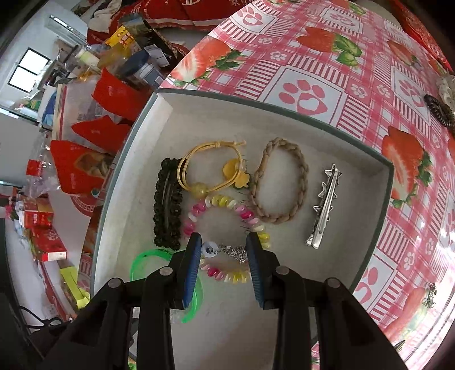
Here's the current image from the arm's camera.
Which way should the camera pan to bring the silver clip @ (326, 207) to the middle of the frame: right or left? Right
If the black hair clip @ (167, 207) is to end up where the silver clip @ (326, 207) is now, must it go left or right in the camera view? Right
